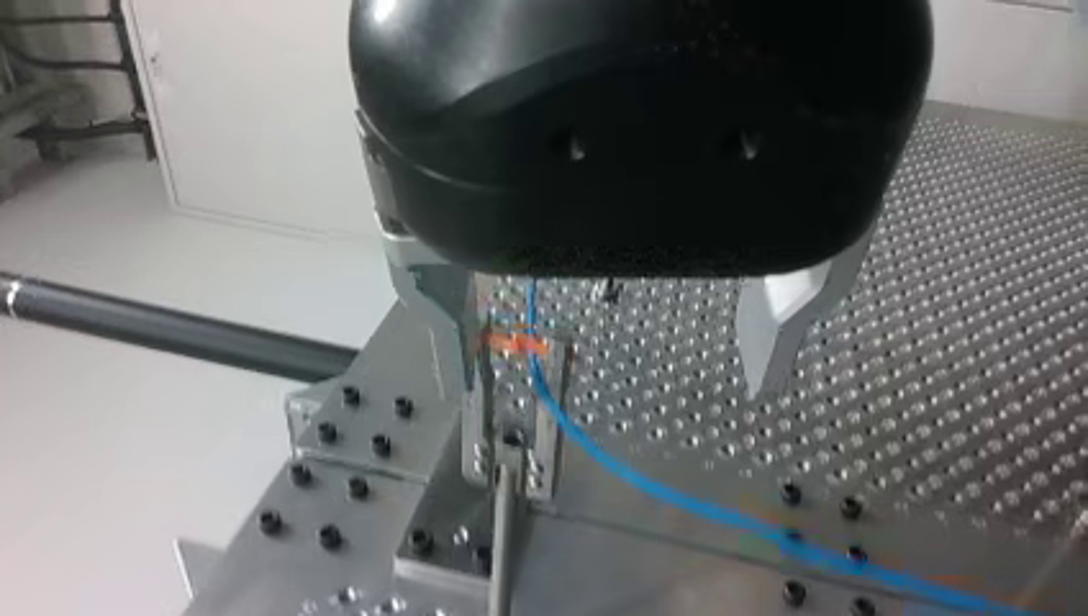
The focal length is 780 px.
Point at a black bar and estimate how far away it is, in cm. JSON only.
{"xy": [168, 334], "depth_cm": 52.0}
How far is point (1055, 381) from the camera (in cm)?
50.2
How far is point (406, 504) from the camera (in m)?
0.382
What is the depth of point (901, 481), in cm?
42.2
